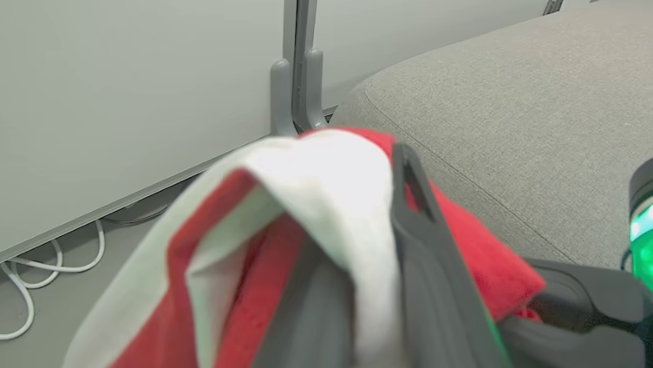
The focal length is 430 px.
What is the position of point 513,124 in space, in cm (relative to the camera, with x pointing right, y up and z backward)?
(21.5, 6.7, -46.1)

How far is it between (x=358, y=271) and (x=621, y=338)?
75 mm

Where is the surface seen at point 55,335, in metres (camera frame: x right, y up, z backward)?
(-0.374, -0.207, -0.661)

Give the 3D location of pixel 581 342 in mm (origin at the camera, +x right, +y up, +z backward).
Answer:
(63, -40, -101)

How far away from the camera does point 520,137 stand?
447 millimetres

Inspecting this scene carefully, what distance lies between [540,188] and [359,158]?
376mm

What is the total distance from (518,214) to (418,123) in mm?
155

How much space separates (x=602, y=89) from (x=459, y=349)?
0.60m

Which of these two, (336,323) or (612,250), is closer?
(336,323)

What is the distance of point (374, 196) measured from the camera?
83 millimetres

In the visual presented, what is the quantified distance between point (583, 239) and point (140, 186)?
65.5 centimetres

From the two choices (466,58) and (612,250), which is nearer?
(612,250)

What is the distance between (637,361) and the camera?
9.4cm

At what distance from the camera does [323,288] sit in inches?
2.77

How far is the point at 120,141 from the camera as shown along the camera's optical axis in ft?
2.17

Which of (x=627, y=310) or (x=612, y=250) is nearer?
(x=627, y=310)

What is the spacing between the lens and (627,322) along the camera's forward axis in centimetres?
10.1

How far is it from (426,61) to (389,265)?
562 millimetres

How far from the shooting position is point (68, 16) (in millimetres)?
510

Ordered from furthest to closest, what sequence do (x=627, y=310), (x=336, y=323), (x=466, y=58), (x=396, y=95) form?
(x=466, y=58) > (x=396, y=95) > (x=627, y=310) > (x=336, y=323)

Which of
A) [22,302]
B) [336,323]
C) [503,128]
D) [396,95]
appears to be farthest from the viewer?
[22,302]

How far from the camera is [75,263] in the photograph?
0.74 meters

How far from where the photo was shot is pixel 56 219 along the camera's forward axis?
0.68 meters
